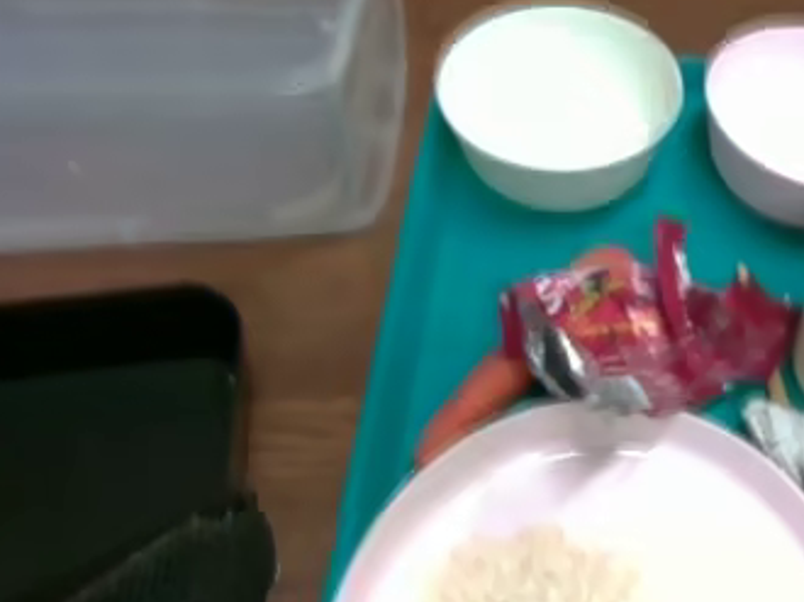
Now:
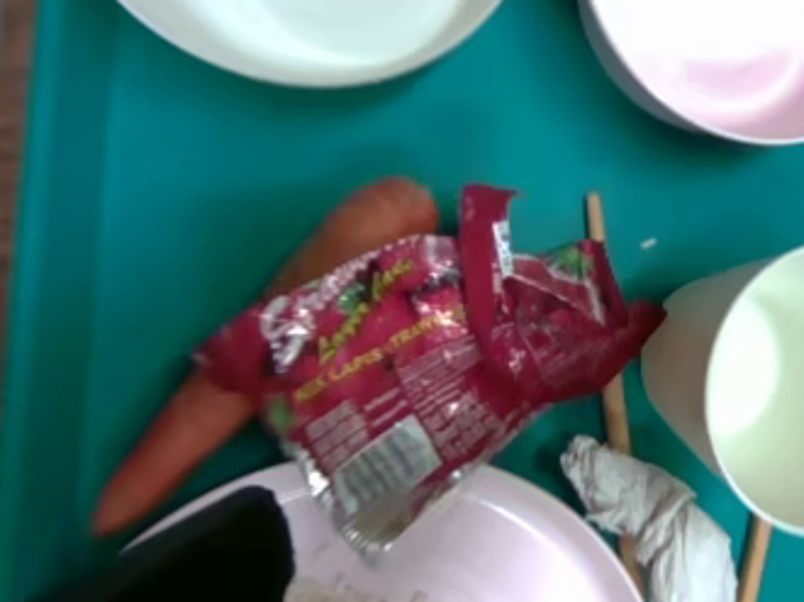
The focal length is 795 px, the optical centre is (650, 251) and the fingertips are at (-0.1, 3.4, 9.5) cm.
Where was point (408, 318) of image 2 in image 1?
[624, 316]
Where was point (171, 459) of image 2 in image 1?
[471, 406]
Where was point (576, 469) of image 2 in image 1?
[754, 420]
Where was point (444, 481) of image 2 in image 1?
[657, 414]
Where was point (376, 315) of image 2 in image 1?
[605, 304]
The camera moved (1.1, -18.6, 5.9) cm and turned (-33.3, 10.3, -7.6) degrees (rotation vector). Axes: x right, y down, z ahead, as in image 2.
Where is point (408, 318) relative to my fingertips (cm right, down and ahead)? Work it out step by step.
Same point in image 1: (624, 316)
Lens distortion: small
Corrected for the turn = (624, 316) rotated by (33.3, -10.3, 7.6) degrees = (486, -204)
Disparity in y = -204 - 318 = -522 px
Pixels from centre = -204 - 251 = -455 px
Depth = (focal length * move down - pixels from centre * move ahead) / disparity = (795 * (-18.6) - (-455) * 5.9) / (-522) = (-14787 - (-2684.5)) / (-522) = -12102.5 / (-522) = 23.2 cm
Right of the camera = (x - centre x) * depth / focal length = (408 - 650) * 23.2 / 795 = -7.1 cm
Down from the camera = (y - centre y) * depth / focal length = (318 - 251) * 23.2 / 795 = 2.0 cm
Offset = (right, down, depth) - fingertips = (-7.1, 2.0, 23.2) - (-0.1, 3.4, 9.5) = (-7.0, -1.4, 13.7) cm
Would closing now pinch that exact spot? no
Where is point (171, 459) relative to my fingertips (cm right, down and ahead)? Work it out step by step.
Same point in image 1: (471, 406)
Lens distortion: small
Corrected for the turn = (471, 406) rotated by (33.3, -10.3, 7.6) degrees = (302, -121)
Disparity in y = -121 - 459 = -580 px
Pixels from centre = -121 - 251 = -372 px
Depth = (focal length * move down - pixels from centre * move ahead) / disparity = (795 * (-18.6) - (-372) * 5.9) / (-580) = (-14787 - (-2194.8)) / (-580) = -12592.2 / (-580) = 21.7 cm
Right of the camera = (x - centre x) * depth / focal length = (171 - 650) * 21.7 / 795 = -13.1 cm
Down from the camera = (y - centre y) * depth / focal length = (459 - 251) * 21.7 / 795 = 5.7 cm
Offset = (right, down, depth) - fingertips = (-13.1, 5.7, 21.7) - (-0.1, 3.4, 9.5) = (-13.0, 2.3, 12.2) cm
Would closing now pinch that exact spot? no
